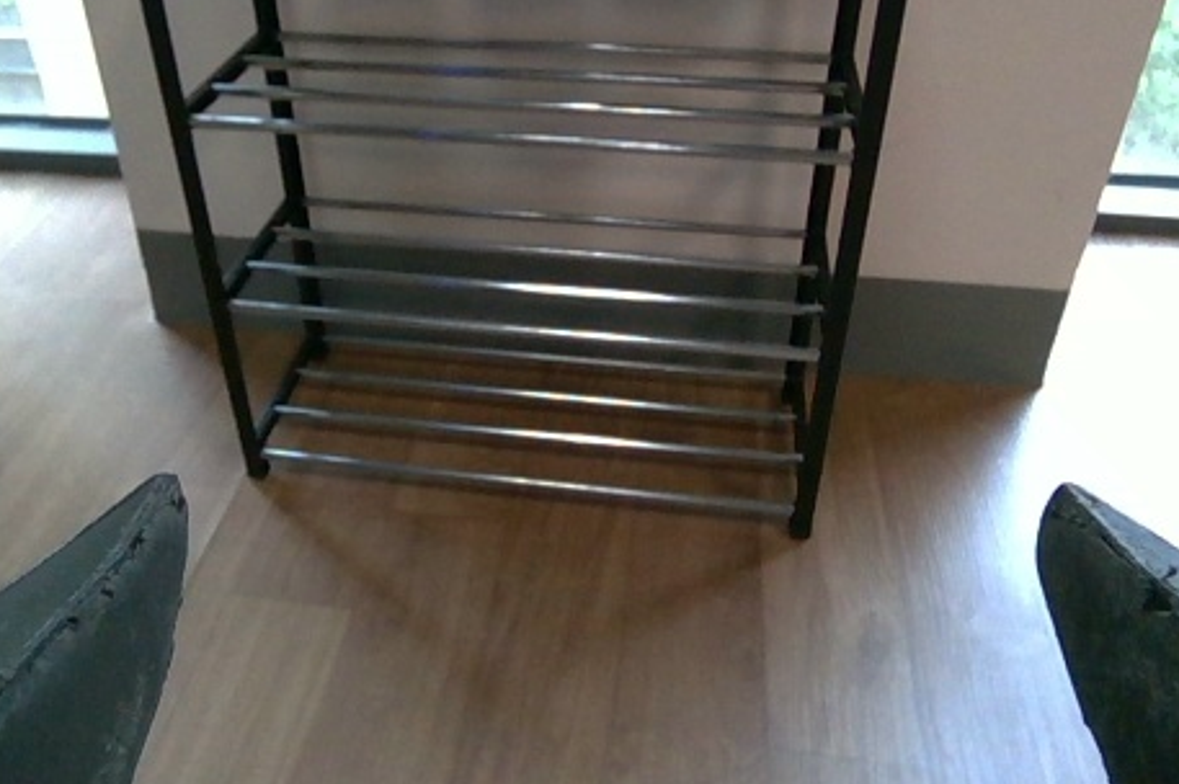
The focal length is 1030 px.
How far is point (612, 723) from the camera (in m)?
0.774
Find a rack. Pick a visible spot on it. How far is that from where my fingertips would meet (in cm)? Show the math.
Where the fingertips would meet: at (610, 511), depth ~ 10.0 cm
Rack: at (687, 408), depth ~ 98.9 cm
Forward = object depth - fingertip depth = 98.9 - 10.0 = 88.9 cm
Right of the fingertips ~ 14.4 cm
Down from the fingertips ~ 10.1 cm
Total distance = sqrt(forward**2 + right**2 + down**2) = sqrt(88.9**2 + 14.4**2 + 10.1**2) = 90.6 cm
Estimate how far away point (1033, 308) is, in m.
1.030
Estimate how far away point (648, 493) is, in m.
0.936
